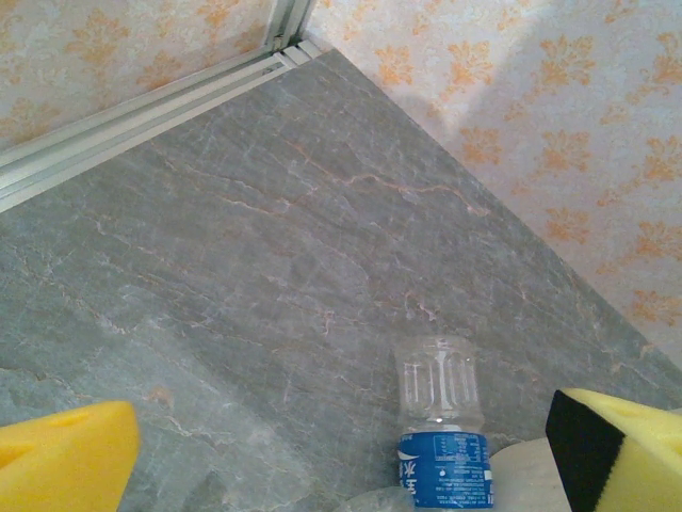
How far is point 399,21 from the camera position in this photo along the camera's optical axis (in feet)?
1.56

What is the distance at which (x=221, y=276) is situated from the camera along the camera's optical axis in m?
0.34

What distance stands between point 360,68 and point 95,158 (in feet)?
1.12

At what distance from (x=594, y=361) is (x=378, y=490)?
0.32m

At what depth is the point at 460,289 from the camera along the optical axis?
1.427ft

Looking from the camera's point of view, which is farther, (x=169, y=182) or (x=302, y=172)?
(x=302, y=172)

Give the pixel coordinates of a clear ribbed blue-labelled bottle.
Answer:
[442,428]

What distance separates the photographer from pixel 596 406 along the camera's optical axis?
79 mm

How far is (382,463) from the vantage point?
32.0cm

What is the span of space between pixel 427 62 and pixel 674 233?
0.33m

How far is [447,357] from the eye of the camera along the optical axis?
330mm

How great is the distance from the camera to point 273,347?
327 mm

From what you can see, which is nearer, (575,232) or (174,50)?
(174,50)

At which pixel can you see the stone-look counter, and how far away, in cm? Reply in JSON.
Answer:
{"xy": [268, 268], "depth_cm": 35.6}

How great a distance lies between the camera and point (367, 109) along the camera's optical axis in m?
0.51

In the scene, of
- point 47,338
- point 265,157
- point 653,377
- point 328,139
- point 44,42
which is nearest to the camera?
point 47,338

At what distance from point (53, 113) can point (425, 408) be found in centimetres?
40.4

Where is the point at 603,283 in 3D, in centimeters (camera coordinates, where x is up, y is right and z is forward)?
(-3.3, 33.4, 51.8)

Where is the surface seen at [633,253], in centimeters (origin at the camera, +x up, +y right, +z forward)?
(0.4, 34.2, 47.7)
